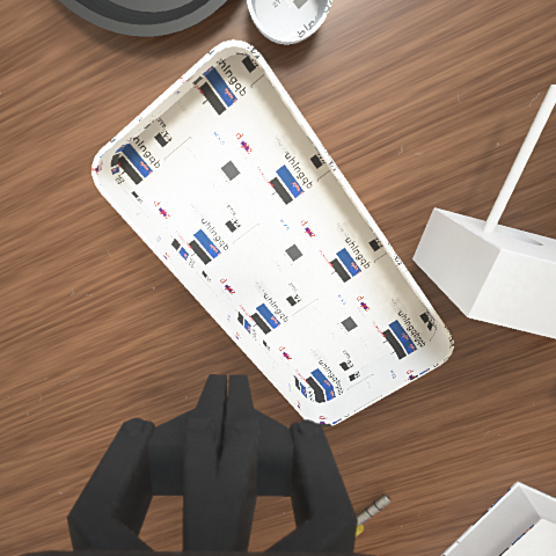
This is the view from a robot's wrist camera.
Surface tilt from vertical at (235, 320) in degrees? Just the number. 0
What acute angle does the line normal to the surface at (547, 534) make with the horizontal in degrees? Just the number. 90
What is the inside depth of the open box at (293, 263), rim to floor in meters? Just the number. 0.03
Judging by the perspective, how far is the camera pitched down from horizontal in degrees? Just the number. 68
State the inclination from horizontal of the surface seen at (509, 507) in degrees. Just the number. 90
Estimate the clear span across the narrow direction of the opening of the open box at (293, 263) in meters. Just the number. 0.08
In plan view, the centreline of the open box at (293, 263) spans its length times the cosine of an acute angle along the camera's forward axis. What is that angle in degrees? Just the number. 32
